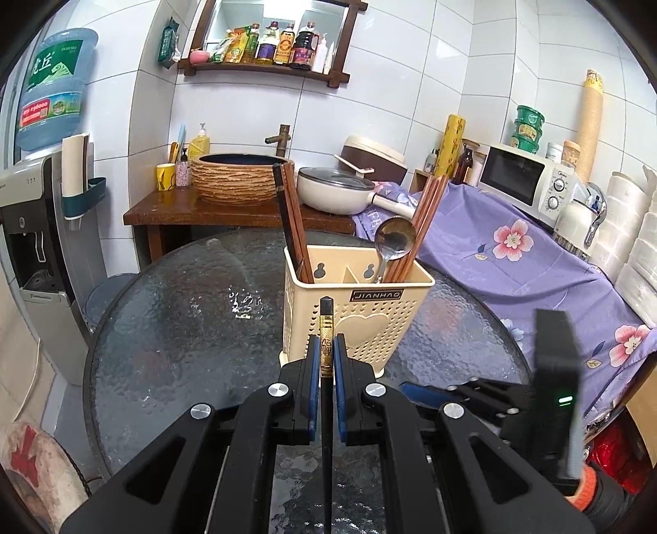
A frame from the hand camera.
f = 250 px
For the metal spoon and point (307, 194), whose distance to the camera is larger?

Point (307, 194).

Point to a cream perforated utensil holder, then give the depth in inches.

(357, 312), 9.2in

